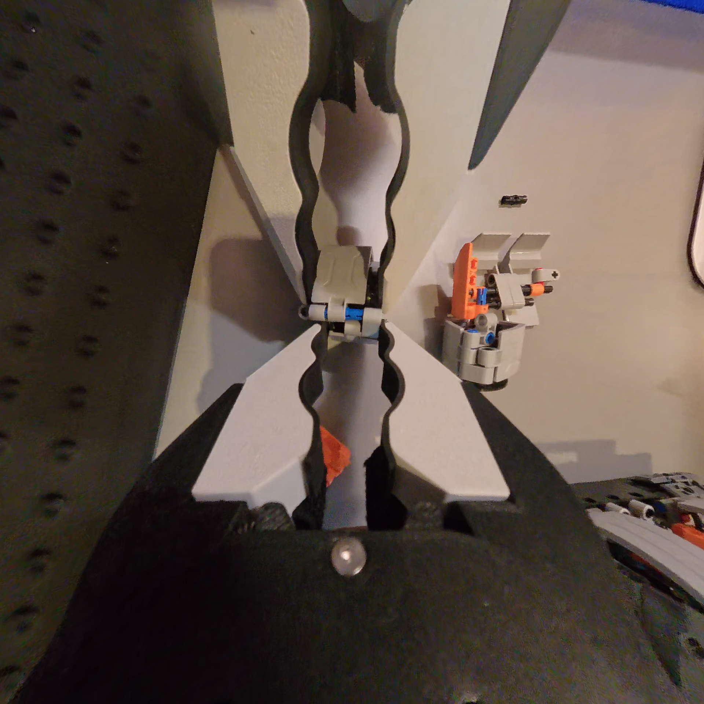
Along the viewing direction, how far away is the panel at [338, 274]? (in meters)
0.134 meters
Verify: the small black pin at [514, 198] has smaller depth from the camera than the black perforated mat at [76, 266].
no
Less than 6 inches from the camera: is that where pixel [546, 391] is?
no
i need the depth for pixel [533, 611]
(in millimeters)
44 millimeters
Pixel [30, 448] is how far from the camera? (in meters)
0.119 meters
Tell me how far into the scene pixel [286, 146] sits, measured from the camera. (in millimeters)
90 millimeters
